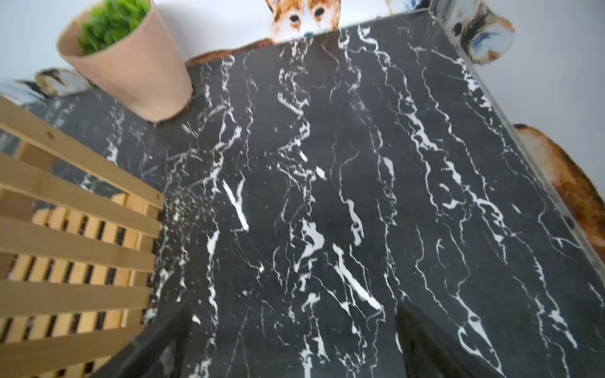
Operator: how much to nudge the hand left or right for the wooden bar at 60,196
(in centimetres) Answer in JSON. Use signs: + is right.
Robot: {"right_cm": -20.2}
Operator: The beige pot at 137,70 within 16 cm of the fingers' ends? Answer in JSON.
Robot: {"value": false}
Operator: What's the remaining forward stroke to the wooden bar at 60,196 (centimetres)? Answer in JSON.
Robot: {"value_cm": 9.6}
